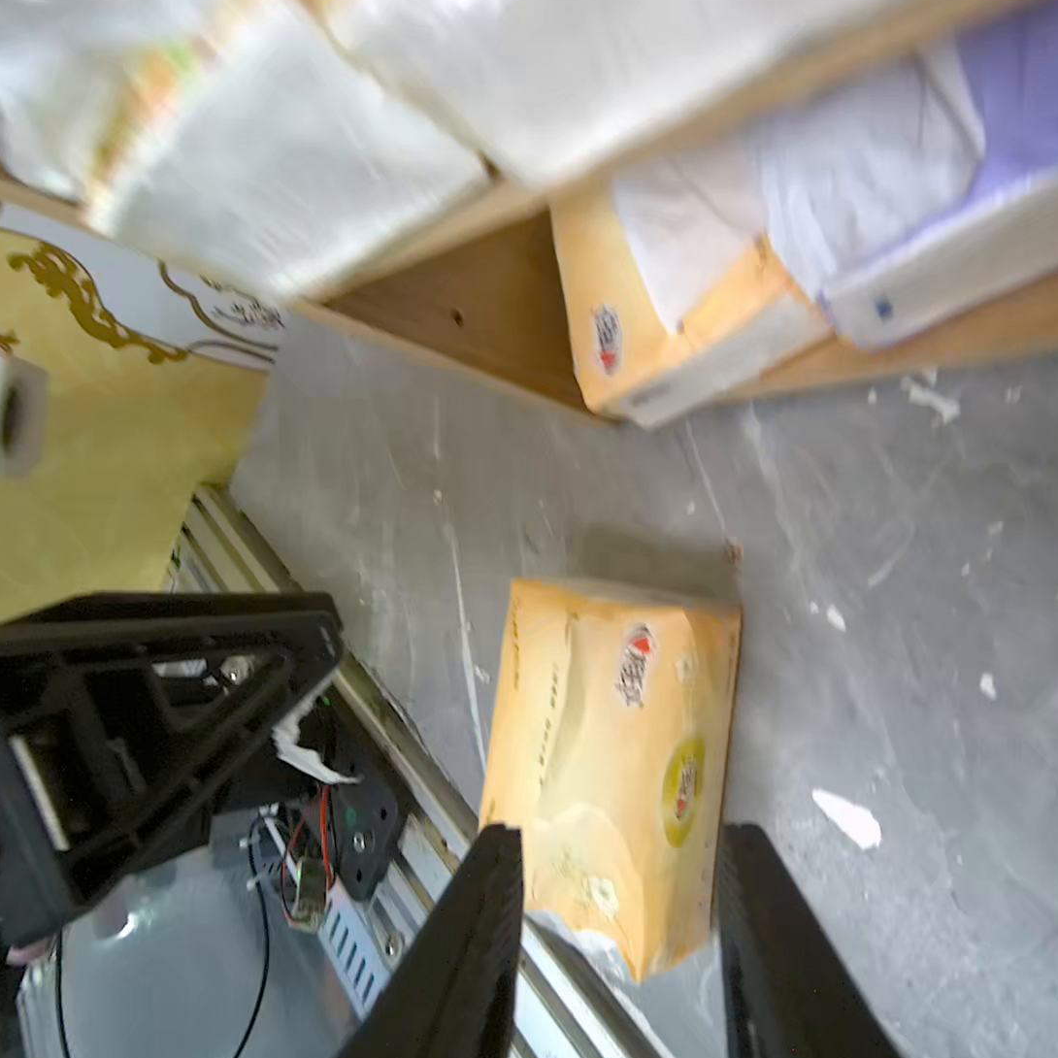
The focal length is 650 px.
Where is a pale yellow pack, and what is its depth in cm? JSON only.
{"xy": [617, 674], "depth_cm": 25.2}
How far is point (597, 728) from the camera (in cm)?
25.0
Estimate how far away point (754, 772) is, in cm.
26.9
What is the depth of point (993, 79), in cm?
17.6
